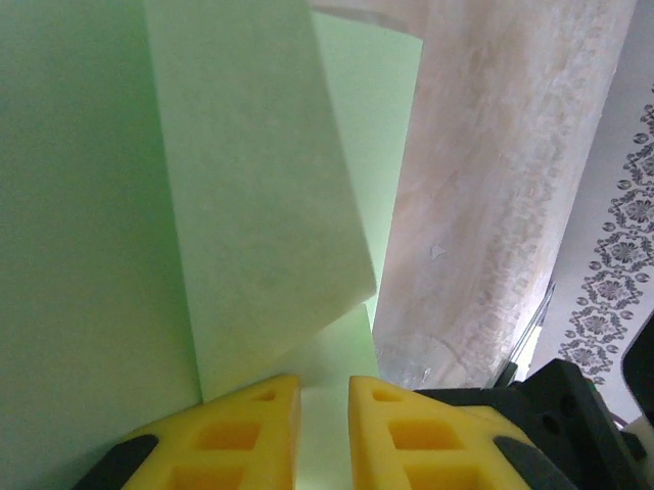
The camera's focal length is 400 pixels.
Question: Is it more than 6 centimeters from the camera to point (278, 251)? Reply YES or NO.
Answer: YES

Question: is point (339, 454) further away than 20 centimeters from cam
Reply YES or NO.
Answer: NO

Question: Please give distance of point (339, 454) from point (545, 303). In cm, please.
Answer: about 59.7 centimeters

